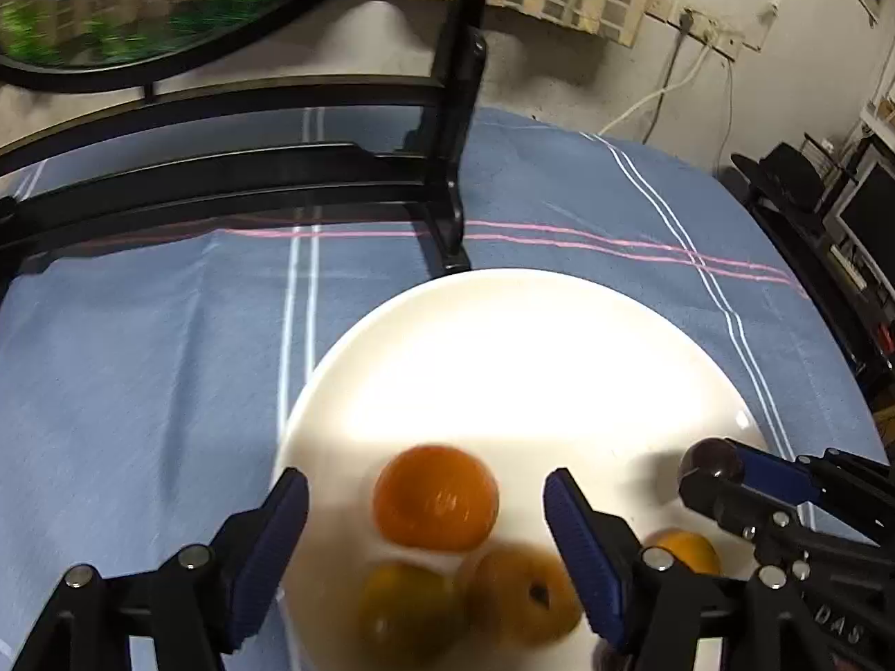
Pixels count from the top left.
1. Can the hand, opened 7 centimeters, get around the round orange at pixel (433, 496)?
Yes
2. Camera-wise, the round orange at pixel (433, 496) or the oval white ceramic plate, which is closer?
The round orange.
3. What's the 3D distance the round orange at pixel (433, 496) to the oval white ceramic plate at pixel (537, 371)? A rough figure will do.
The distance is about 11 centimeters.
